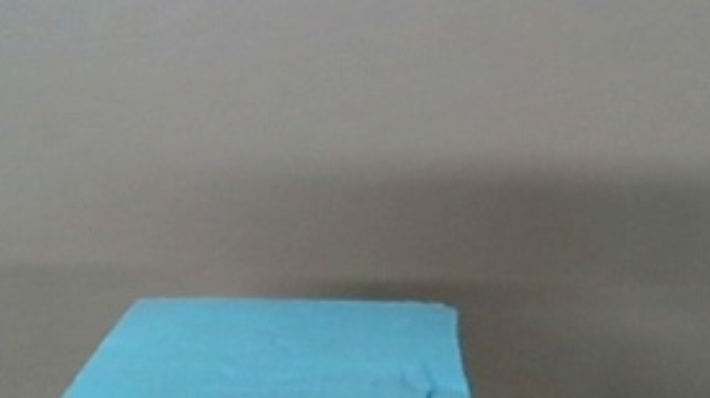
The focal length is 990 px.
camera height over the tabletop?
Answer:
26.3 centimeters.
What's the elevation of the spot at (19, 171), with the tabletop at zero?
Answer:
0.0 centimeters.
